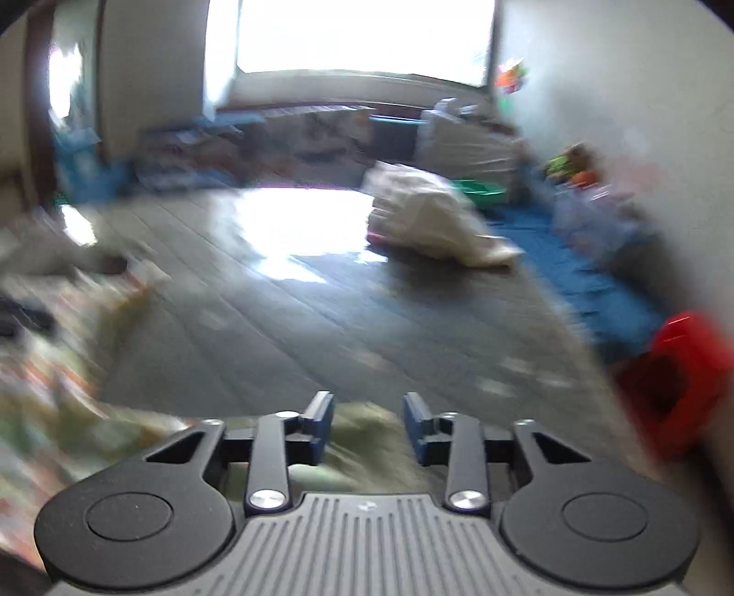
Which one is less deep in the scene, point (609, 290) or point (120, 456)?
Point (120, 456).
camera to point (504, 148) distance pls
Roughly 173.2 centimetres.
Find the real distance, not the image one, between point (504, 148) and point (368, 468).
Roughly 207.8 centimetres.
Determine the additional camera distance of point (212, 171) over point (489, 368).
Roughly 128.8 centimetres.
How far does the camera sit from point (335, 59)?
Roughly 207.7 centimetres.
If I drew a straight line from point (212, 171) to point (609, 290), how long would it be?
Roughly 193.0 centimetres.
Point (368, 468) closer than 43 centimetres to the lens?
Yes.
